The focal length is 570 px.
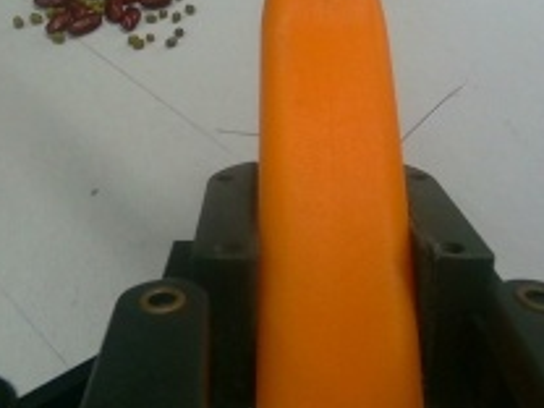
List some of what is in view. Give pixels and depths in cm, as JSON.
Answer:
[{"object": "orange handle", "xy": [333, 166], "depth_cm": 8.9}]

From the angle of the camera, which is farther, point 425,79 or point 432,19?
point 432,19

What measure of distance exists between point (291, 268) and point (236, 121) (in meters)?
0.153

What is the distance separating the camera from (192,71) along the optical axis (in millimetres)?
244

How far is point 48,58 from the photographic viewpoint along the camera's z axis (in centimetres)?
24.8

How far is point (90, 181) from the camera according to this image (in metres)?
0.211

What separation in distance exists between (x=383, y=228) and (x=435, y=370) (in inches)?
0.82

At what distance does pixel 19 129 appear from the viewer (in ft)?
0.737

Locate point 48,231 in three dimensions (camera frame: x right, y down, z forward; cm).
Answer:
(-7.8, 1.0, 19.9)

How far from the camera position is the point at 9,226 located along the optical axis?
0.656ft

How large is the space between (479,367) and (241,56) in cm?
19.9

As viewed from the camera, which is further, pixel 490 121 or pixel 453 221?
pixel 490 121

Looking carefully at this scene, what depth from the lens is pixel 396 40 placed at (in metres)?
0.258

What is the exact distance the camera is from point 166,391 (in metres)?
0.057

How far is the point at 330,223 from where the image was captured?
85 mm

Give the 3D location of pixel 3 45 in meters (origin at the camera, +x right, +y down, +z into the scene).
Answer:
(-0.122, -0.072, 0.253)

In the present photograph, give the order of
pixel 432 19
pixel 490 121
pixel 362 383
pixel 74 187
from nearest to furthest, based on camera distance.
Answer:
pixel 362 383 < pixel 74 187 < pixel 490 121 < pixel 432 19
